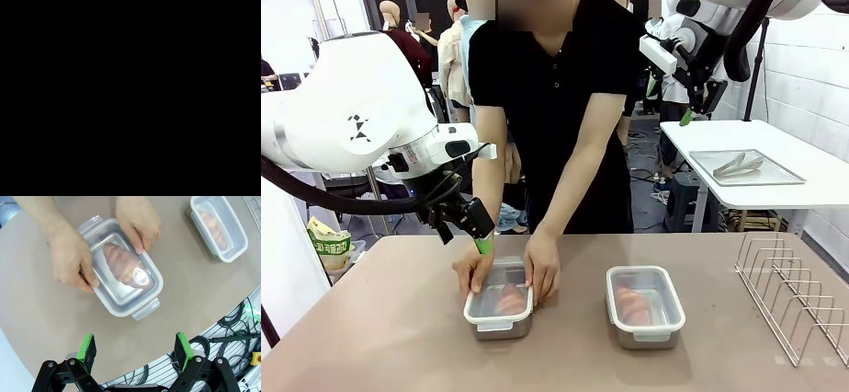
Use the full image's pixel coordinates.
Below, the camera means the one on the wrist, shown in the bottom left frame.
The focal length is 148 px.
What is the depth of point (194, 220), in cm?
32.0
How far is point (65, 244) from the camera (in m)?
0.23
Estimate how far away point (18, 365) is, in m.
0.38
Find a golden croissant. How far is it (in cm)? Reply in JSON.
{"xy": [124, 267], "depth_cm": 31.1}
